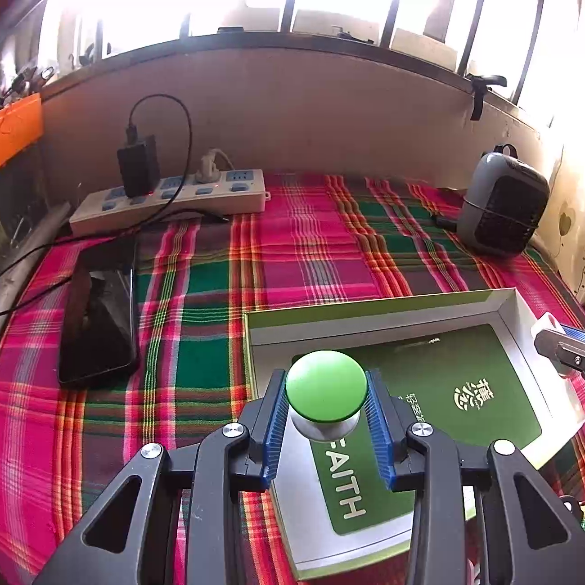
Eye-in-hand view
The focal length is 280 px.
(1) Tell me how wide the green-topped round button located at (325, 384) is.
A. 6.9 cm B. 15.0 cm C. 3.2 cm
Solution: C.
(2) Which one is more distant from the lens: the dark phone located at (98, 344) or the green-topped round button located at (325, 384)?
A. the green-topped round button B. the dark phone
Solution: B.
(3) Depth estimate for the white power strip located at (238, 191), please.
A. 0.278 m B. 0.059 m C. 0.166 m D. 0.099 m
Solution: A.
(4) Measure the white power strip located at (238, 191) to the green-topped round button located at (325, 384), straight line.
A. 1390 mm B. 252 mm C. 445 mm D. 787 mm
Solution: B.
